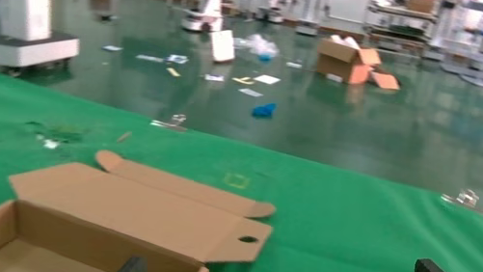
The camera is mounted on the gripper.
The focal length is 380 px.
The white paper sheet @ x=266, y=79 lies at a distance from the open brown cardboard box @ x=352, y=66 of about 954 millimetres.
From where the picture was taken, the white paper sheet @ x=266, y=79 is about 3924 millimetres away.
